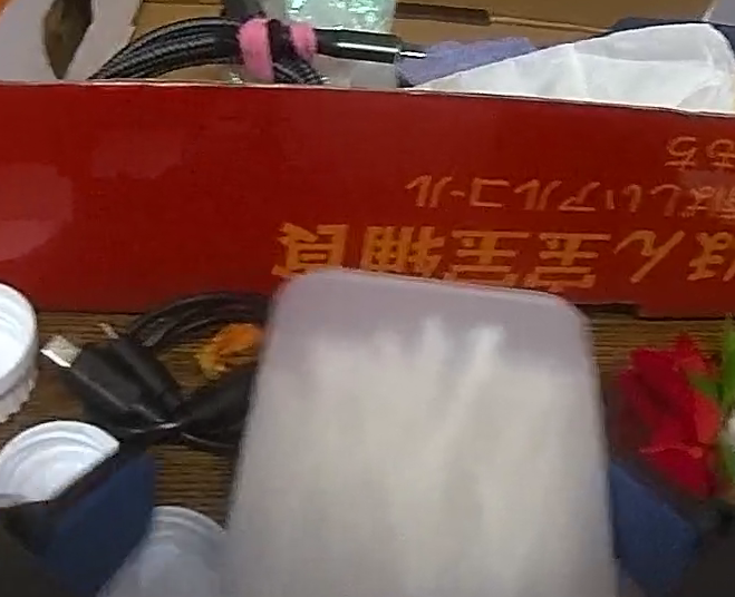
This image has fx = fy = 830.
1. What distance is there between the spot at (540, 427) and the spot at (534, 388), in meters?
0.008 meters
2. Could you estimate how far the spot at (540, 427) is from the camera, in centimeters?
13.8 centimeters
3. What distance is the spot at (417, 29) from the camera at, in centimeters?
38.0 centimeters
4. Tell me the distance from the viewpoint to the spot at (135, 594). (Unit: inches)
5.8 inches
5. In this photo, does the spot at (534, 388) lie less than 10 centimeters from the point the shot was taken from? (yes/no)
no
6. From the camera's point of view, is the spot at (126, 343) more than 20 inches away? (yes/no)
no
